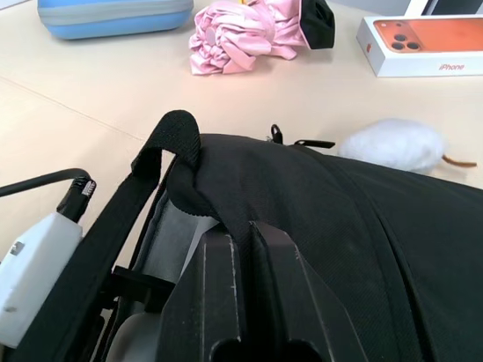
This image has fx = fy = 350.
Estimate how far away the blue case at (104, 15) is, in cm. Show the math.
True size ≈ 18.6 cm
Endpoints: (40, 15), (189, 15)
Apparent size = 189 - 40 = 149 px
Depth = focal length * true size / apparent size = 350 * 18.6 / 149 = 43.7 cm
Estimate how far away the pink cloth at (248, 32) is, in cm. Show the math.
True size ≈ 12.7 cm
Endpoints: (189, 40), (298, 26)
Apparent size = sqrt((298 - 189)^2 + (40 - 26)^2) = 110 px
Depth = focal length * true size / apparent size = 350 * 12.7 / 110 = 40.4 cm
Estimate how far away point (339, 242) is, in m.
0.124
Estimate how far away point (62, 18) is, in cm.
42.2
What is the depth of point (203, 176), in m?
0.121
